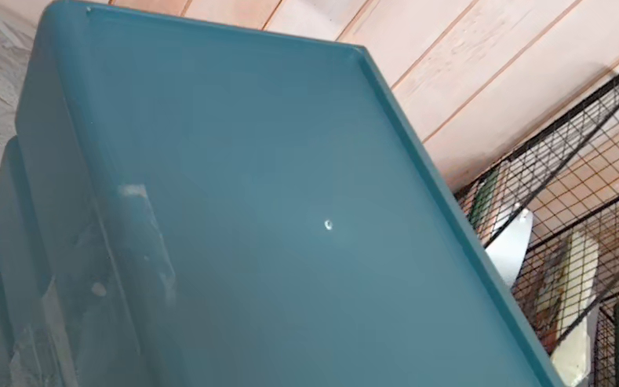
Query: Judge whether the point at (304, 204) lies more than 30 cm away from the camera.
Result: no
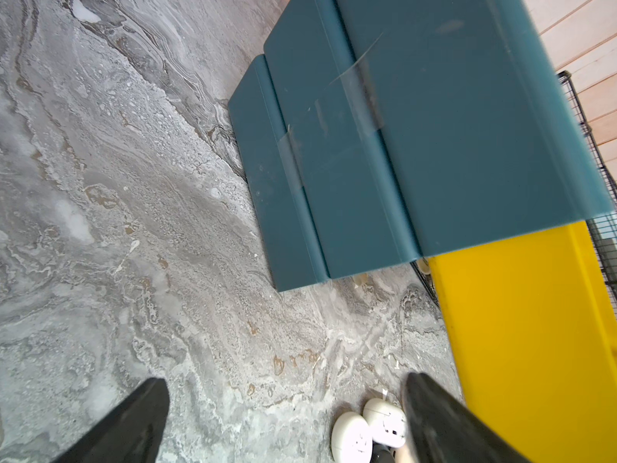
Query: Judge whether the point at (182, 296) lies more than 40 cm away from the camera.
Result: no
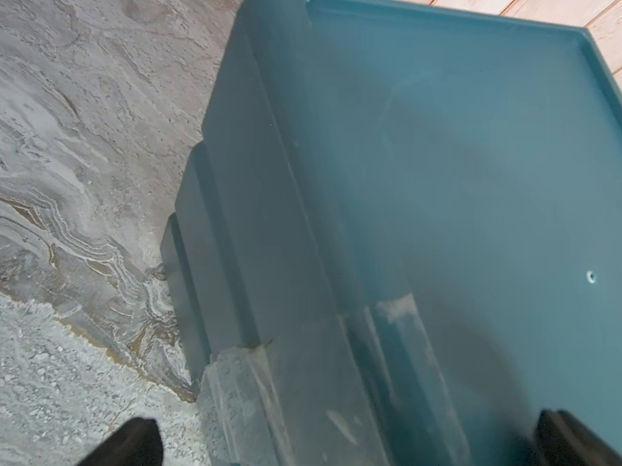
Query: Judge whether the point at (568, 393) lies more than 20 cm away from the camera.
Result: no
